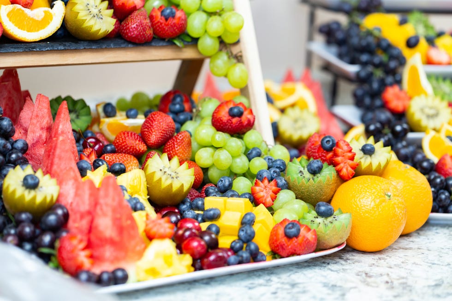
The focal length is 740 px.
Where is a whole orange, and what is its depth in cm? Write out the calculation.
Position in the image: (371, 211)
Endpoints: (357, 176), (385, 246)
Apparent span = √((385 − 357)² + (246 − 176)²) = 75 px
Real span ≈ 7.8 cm
Distance from the camera = focal length × real span ÷ apparent span = 740 × 7.8 ÷ 75 = 77.0 cm
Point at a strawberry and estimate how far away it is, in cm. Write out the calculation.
Position in the image: (292, 239)
Endpoints: (270, 237), (316, 240)
Apparent span = √((316 − 270)² + (240 − 237)²) = 46 px
Real span ≈ 4.5 cm
Distance from the camera = focal length × real span ÷ apparent span = 740 × 4.5 ÷ 46 = 72.4 cm
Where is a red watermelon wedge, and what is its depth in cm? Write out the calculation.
Position in the image: (38, 131)
Endpoints: (33, 168), (44, 96)
Apparent span = √((44 − 33)² + (168 − 96)²) = 73 px
Real span ≈ 7.7 cm
Distance from the camera = focal length × real span ÷ apparent span = 740 × 7.7 ÷ 73 = 78.1 cm
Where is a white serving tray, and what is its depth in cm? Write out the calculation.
Position in the image: (216, 271)
Endpoints: (98, 292), (345, 245)
Apparent span = √((345 − 98)² + (292 − 245)²) = 251 px
Real span ≈ 23.1 cm
Distance from the camera = focal length × real span ÷ apparent span = 740 × 23.1 ÷ 251 = 68.1 cm
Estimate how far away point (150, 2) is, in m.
0.855
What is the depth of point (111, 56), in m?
0.808
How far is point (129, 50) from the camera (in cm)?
81.8
